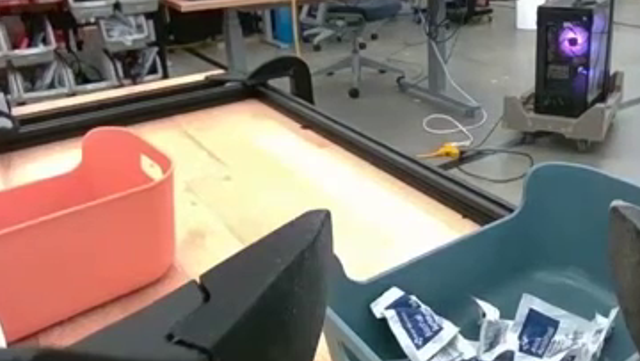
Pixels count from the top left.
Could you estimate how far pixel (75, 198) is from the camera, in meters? 0.50 m
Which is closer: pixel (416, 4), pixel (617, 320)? Pixel (617, 320)
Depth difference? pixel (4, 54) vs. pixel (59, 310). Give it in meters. 1.85 m
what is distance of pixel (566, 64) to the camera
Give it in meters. 2.51 m
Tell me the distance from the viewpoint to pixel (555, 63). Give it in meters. 2.54 m
